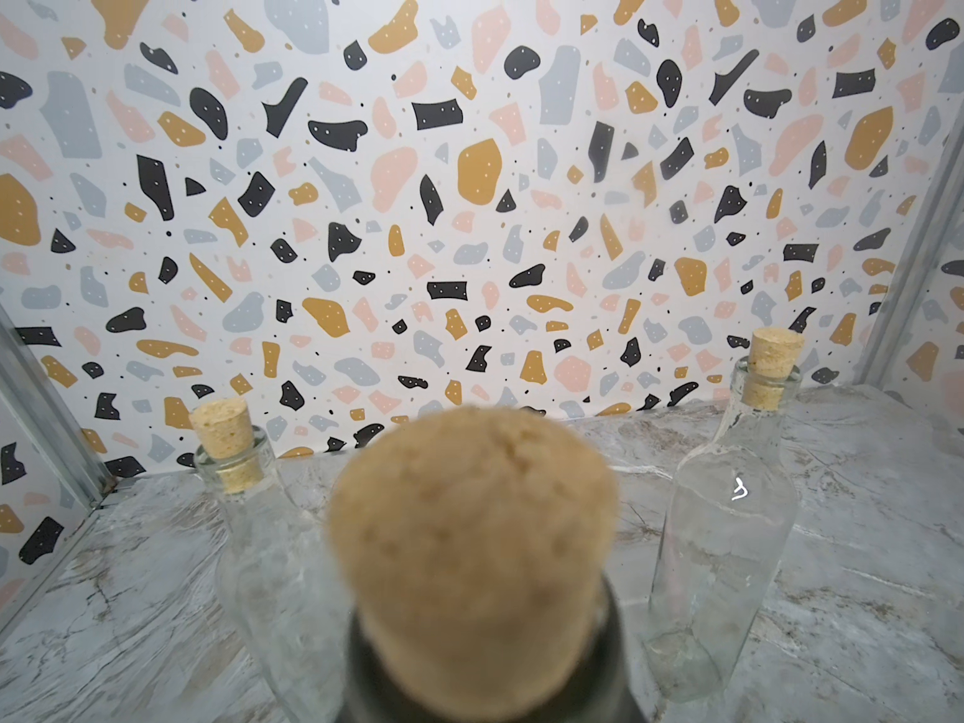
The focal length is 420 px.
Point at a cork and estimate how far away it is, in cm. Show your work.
Location: (776, 346)
Opposite edges: (766, 409), (780, 328)
Size in pixels = √((780 − 766)² + (409 − 328)²) = 82 px
Actual size ≈ 3.9 cm
Depth = focal length × actual size / size in pixels = 420 × 3.9 / 82 = 20.0 cm
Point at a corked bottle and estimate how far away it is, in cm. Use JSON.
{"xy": [734, 499], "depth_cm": 23.6}
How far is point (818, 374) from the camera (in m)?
0.70
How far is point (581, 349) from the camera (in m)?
0.62
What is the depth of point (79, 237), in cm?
45.7
